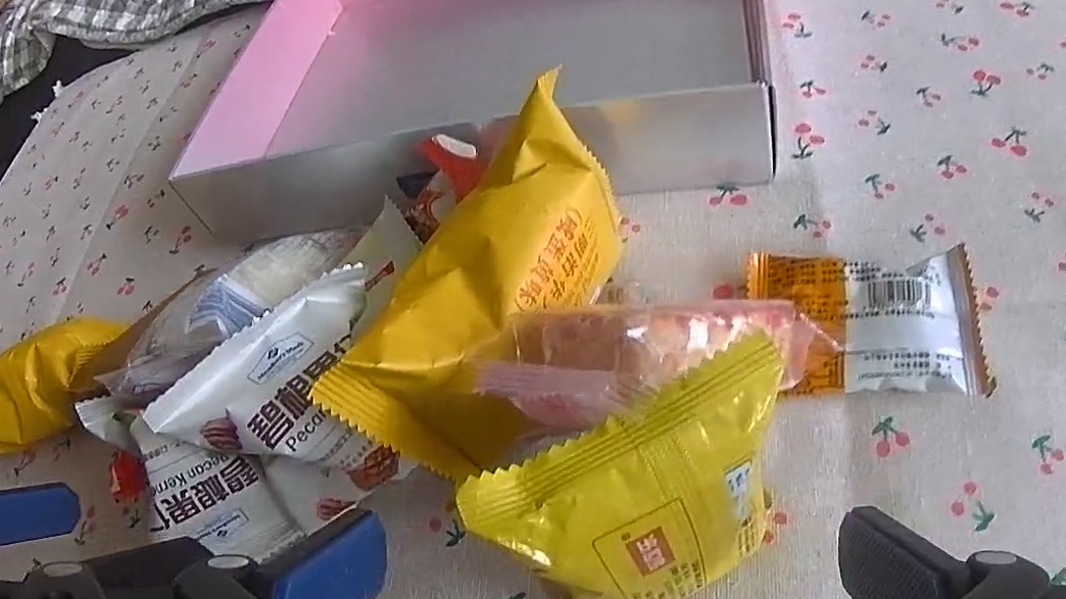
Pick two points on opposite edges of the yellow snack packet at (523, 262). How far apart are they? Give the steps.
Physical size ≈ 9.5 cm
Endpoints: (389, 446), (597, 162)
Apparent size = sqrt((597 - 389)^2 + (446 - 162)^2) = 352 px
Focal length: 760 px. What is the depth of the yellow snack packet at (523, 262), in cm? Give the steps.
Distance = focal length * physical size / apparent size = 760 * 9.5 / 352 = 20.5 cm
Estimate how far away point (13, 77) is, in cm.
53.6
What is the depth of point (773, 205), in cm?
26.2
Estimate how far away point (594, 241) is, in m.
0.21
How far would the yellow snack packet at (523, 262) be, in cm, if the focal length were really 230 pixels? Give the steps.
Distance = focal length * physical size / apparent size = 230 * 9.5 / 352 = 6.2 cm
